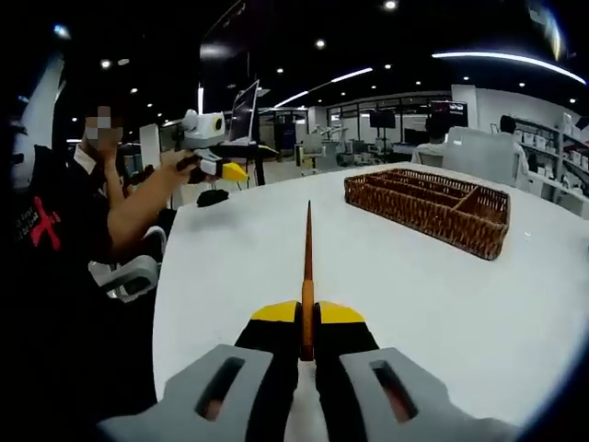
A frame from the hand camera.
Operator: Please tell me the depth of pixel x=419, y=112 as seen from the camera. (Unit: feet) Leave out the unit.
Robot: 14
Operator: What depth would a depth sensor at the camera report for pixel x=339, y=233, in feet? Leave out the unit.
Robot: 1
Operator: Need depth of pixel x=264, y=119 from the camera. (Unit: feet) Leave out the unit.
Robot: 17
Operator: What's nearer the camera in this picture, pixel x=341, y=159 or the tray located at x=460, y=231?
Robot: tray located at x=460, y=231
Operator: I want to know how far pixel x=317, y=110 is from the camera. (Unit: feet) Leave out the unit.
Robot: 17
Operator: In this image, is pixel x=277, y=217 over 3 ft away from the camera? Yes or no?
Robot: no
